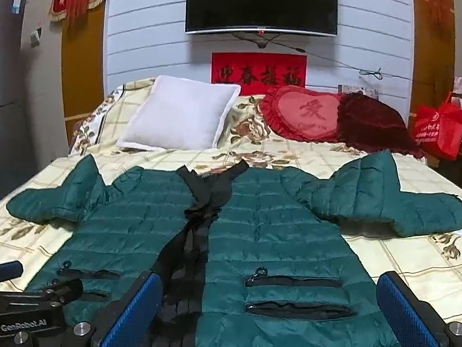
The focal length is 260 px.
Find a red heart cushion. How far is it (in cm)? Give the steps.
Location: (308, 112)
Edges: (273, 108), (337, 120)
Span in pixels = sqrt((337 - 273)^2 + (120 - 108)^2) = 65 px
True span ≈ 29.9 cm
Distance = focal length * true span / span in pixels = 260 * 29.9 / 65 = 119.6 cm
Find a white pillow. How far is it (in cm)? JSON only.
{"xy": [183, 114], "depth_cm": 85.7}
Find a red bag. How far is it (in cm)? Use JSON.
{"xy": [439, 127], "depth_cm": 98.8}
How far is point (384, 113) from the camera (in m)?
1.147
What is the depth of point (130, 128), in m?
0.837
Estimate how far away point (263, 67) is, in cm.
112.7
